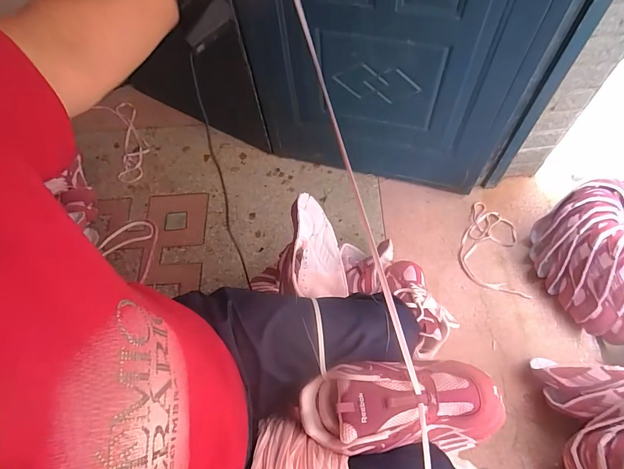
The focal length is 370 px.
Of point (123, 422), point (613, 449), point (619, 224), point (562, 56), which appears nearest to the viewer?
point (123, 422)

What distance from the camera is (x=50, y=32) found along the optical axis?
36.4 centimetres

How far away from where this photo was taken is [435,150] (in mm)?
967

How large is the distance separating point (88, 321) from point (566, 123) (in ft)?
3.864

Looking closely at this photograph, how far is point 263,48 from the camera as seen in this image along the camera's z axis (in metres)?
0.882

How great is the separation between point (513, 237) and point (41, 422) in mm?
1146

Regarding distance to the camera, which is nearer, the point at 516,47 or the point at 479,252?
the point at 516,47

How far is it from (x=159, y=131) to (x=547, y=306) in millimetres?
1427

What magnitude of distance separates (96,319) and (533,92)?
3.147ft

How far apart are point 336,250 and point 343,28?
1.565 ft

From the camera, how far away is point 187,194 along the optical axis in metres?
1.238

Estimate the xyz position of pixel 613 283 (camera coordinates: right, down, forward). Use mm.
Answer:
(739, 120, 854)

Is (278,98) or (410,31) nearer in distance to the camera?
(410,31)

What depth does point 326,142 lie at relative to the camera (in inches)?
43.90

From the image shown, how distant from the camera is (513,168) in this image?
3.734ft

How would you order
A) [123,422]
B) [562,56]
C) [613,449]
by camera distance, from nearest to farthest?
[123,422]
[613,449]
[562,56]

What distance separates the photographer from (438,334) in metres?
0.697

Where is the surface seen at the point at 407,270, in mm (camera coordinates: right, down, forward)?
(214, 81, 798)

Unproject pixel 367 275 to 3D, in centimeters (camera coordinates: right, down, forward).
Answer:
(12.4, 9.0, 79.2)

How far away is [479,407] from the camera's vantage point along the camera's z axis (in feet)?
1.458

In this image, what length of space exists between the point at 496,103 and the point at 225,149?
2.779 feet

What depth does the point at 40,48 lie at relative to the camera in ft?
1.154

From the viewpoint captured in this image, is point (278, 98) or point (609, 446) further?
point (278, 98)
